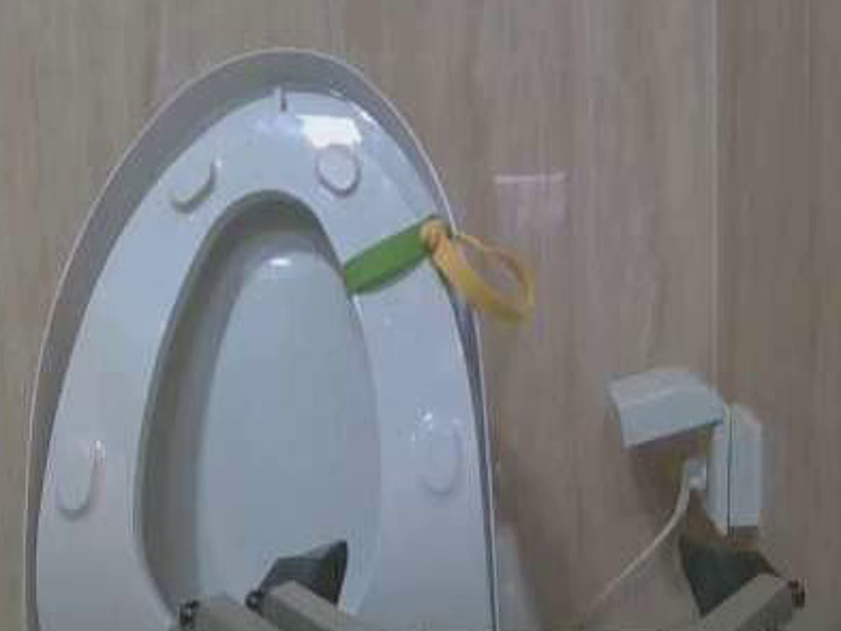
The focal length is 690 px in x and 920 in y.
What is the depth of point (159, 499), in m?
0.577
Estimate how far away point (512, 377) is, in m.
0.885
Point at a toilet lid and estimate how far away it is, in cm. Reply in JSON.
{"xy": [238, 413], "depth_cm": 60.6}
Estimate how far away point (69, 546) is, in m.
0.545
